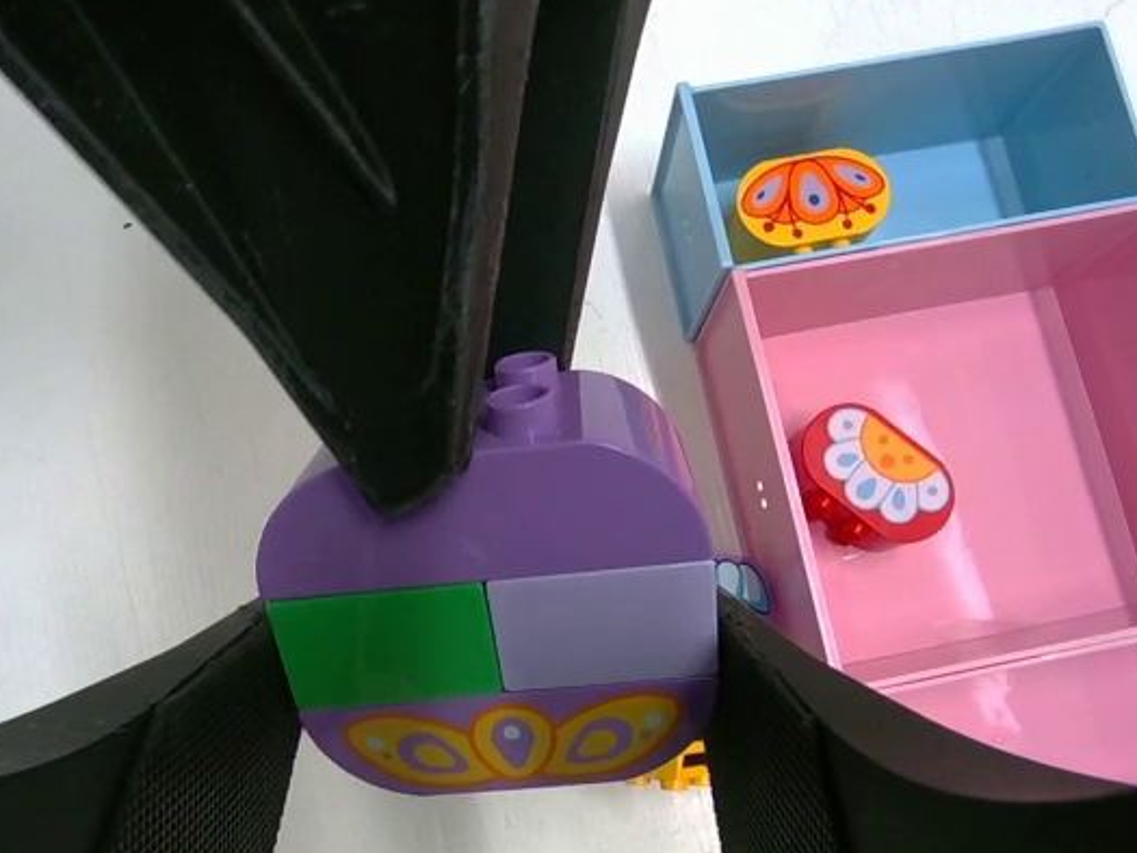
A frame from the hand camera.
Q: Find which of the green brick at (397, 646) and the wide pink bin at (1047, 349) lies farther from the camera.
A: the wide pink bin
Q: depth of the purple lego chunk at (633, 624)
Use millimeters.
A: 118 millimeters
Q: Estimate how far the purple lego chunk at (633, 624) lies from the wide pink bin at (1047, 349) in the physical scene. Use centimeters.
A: 33.7 centimeters
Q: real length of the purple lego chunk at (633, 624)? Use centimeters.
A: 3.0 centimeters
